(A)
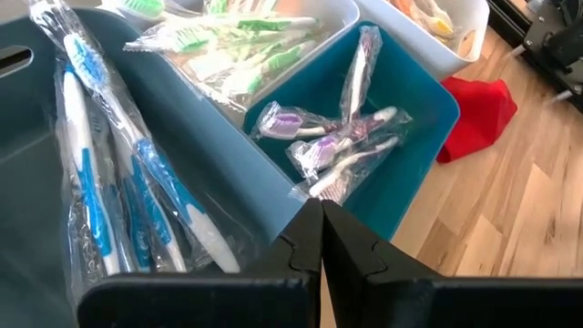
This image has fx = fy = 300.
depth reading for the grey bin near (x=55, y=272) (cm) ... 18
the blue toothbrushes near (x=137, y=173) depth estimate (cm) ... 19
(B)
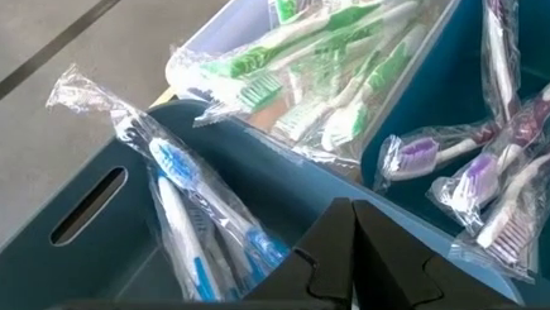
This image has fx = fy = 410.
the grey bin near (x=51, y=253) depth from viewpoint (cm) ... 21
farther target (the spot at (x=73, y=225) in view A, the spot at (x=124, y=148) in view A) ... spot at (x=124, y=148) in view A
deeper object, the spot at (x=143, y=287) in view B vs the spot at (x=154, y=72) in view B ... spot at (x=154, y=72) in view B
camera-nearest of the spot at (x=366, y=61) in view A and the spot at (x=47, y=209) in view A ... spot at (x=47, y=209) in view A
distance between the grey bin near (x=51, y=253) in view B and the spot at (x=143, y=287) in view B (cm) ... 6
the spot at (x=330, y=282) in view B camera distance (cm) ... 6
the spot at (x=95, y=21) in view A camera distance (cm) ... 17
